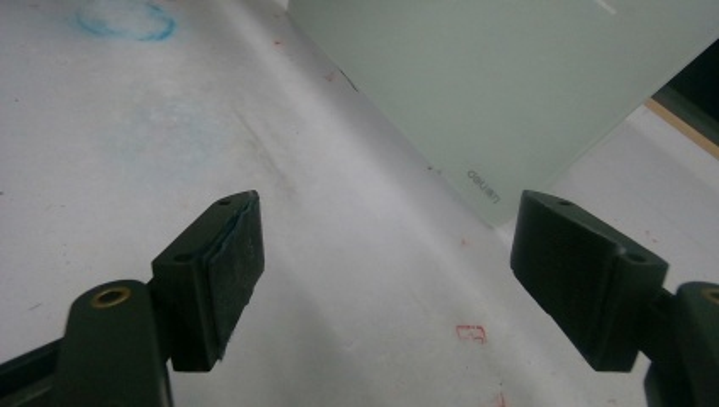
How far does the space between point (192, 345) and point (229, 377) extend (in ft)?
0.207

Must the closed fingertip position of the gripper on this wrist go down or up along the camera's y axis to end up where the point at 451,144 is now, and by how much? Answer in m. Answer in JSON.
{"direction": "up", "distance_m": 0.038}

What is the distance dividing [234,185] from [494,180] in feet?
0.423

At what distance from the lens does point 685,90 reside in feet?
4.261

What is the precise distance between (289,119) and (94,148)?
0.091 metres

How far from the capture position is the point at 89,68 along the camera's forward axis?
7.14 inches

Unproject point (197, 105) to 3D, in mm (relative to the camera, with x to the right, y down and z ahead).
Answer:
(-83, -50, 188)

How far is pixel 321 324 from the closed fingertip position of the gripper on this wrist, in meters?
0.055

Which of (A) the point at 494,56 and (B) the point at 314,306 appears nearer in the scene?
(B) the point at 314,306

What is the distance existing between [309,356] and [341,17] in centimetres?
20.1

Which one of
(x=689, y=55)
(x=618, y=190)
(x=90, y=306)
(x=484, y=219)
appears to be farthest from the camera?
(x=618, y=190)

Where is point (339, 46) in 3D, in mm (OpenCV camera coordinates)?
(-12, -102, 239)

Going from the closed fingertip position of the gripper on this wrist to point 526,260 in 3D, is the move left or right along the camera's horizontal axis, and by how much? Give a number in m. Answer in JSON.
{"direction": "right", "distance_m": 0.035}

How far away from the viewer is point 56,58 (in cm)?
17.9

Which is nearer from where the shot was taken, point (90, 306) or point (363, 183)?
point (90, 306)

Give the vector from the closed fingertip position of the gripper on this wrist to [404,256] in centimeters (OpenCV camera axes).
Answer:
(1.2, 1.8, 5.9)

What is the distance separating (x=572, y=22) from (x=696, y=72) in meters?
1.584

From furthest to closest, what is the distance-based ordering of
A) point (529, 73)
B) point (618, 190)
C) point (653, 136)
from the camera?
point (653, 136) > point (618, 190) > point (529, 73)

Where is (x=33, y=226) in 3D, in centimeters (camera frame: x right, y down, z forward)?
(-11.6, 0.8, 13.1)

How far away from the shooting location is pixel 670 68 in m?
0.141

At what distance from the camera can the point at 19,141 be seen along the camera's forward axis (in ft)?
0.486

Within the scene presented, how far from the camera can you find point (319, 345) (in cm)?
13.7

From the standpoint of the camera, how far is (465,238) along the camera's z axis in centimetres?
19.0

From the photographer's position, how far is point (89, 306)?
0.062m

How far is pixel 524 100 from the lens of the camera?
0.175m

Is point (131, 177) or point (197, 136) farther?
point (197, 136)
